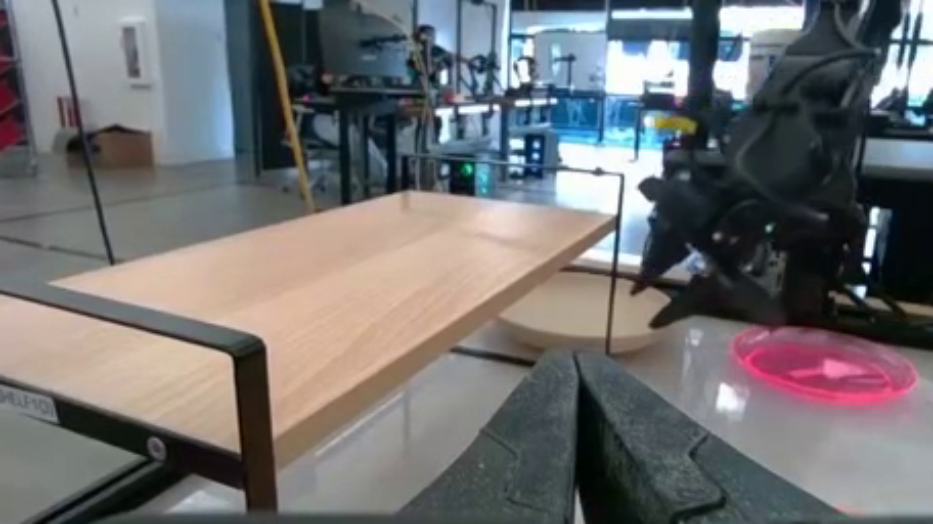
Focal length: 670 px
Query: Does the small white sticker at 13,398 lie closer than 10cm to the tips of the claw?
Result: No
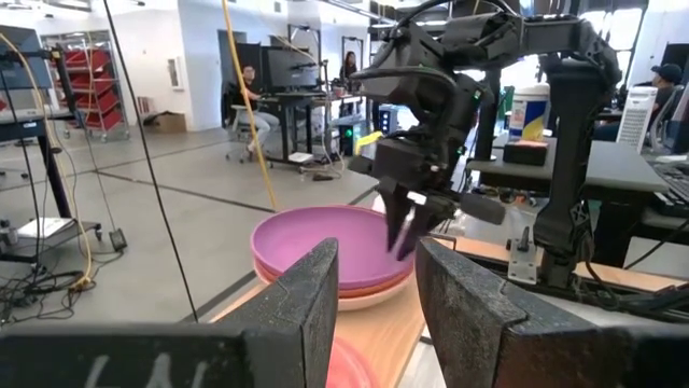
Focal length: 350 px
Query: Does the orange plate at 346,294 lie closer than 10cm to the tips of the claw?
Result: No
